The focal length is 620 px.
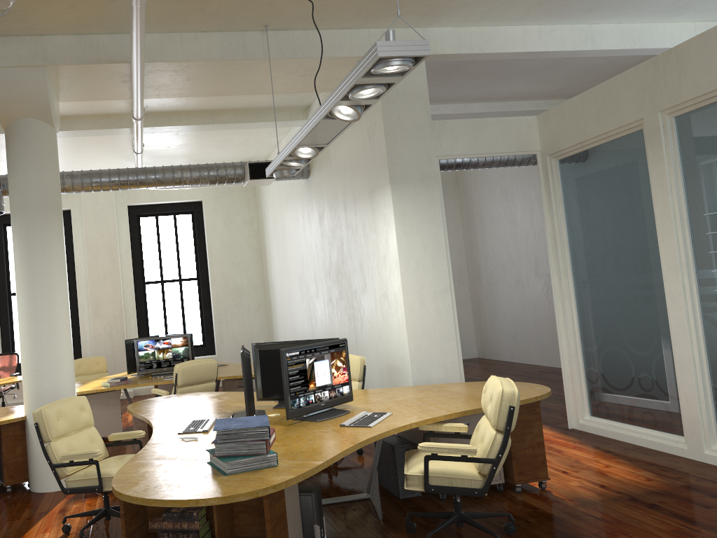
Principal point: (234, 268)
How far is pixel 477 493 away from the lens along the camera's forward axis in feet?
12.2

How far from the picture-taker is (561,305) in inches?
263

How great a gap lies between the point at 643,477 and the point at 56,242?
5.56 m

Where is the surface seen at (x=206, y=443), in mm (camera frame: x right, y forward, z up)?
(-183, 4129, -1162)

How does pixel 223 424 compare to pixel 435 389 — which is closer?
pixel 223 424

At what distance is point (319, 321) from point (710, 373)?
509cm

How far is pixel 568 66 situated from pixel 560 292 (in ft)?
11.7

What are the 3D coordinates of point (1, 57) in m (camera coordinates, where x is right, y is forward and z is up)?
(-2.25, 6.00, 2.05)

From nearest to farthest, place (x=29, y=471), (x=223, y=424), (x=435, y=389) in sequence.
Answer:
1. (x=223, y=424)
2. (x=435, y=389)
3. (x=29, y=471)

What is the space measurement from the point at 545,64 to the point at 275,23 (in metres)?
4.18

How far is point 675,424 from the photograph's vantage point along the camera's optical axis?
17.9 ft

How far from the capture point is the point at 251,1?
5.79m

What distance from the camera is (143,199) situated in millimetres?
13023

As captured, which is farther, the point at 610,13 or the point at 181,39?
the point at 610,13

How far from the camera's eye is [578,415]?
657cm

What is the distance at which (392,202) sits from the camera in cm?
650

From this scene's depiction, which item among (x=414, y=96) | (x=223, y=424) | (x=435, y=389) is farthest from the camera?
(x=414, y=96)

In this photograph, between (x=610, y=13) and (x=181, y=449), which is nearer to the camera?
(x=181, y=449)

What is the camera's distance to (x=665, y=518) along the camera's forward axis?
13.3 ft

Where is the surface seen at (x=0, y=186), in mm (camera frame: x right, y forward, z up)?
(-3020, 8009, 1061)

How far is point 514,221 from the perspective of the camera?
12145 millimetres

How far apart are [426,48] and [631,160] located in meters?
3.51

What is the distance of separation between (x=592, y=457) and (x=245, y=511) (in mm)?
3807
